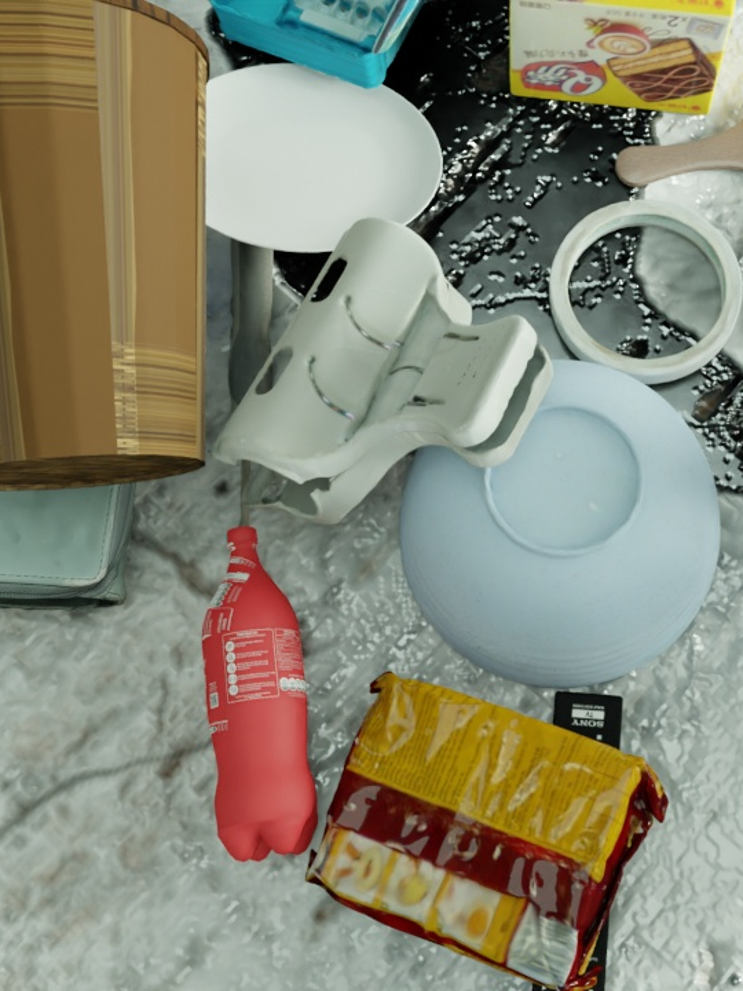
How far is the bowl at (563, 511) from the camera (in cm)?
54.8
